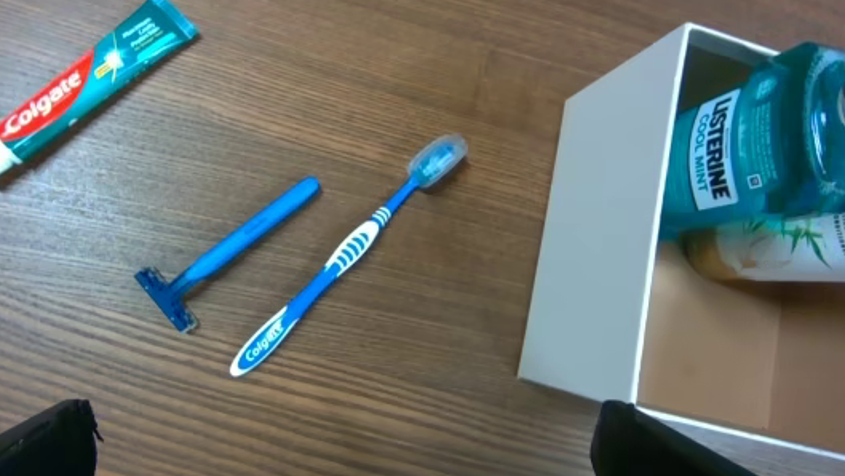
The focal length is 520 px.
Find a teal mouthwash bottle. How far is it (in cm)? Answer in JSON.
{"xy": [764, 147], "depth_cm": 20.8}
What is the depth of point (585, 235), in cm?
27.9
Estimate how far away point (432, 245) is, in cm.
31.7
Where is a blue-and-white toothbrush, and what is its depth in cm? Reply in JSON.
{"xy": [444, 152], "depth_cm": 30.4}
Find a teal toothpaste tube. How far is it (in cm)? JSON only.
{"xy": [157, 31], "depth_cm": 29.6}
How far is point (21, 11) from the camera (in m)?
0.293
